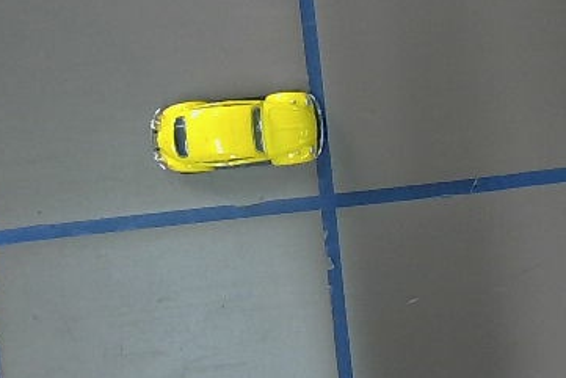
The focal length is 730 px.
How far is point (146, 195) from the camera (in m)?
0.500
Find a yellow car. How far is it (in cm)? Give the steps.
Pixel: (199, 137)
Edges: (152, 140), (322, 125)
Size in pixels = √((322 - 152)² + (140 - 125)²) = 171 px
Actual size ≈ 11.2 cm
Depth = focal length × actual size / size in pixels = 730 × 11.2 / 171 = 47.8 cm
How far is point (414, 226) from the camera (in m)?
0.498
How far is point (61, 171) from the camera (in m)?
0.499
